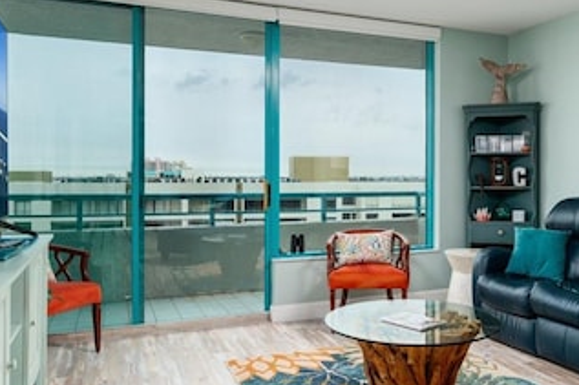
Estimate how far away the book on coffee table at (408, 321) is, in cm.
297.0
